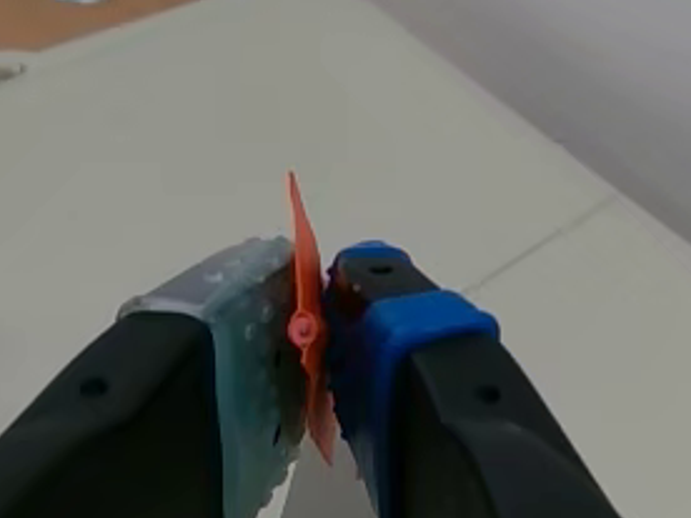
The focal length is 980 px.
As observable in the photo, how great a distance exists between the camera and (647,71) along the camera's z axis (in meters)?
0.67

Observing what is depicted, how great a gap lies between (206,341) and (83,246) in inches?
15.24

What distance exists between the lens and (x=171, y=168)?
1.697 feet

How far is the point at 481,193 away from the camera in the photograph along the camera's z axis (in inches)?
21.15

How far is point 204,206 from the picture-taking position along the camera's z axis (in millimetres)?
504

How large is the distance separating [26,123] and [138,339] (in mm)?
455

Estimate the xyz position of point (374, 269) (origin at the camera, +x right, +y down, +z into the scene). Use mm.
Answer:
(4, 1, 121)

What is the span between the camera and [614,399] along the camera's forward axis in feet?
1.49

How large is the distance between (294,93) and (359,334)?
1.555ft

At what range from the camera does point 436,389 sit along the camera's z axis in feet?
0.30

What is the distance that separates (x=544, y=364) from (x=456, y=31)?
0.40 meters

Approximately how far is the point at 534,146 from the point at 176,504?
1.630ft

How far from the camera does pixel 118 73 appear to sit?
1.845 feet

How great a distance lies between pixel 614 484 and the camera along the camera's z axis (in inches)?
16.64

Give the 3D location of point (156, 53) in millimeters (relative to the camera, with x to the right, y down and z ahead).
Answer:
(-109, -120, 580)

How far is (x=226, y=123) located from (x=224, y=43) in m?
0.07

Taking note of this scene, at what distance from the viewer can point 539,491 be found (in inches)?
2.93

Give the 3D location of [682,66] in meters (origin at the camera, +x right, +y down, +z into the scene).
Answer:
(0.227, -0.130, 0.647)
